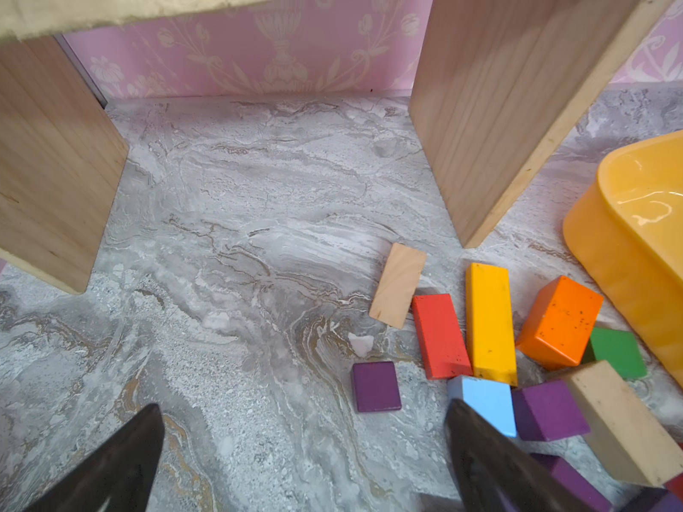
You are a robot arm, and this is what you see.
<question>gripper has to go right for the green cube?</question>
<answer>yes</answer>
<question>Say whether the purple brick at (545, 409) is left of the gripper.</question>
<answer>no</answer>
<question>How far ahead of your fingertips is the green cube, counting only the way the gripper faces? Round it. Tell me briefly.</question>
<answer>Something like 10 cm.</answer>
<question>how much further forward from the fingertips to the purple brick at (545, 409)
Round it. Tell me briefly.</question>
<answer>Something like 6 cm.</answer>
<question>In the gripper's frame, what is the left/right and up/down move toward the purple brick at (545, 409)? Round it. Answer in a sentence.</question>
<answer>You'd move 15 cm right and 8 cm down.</answer>
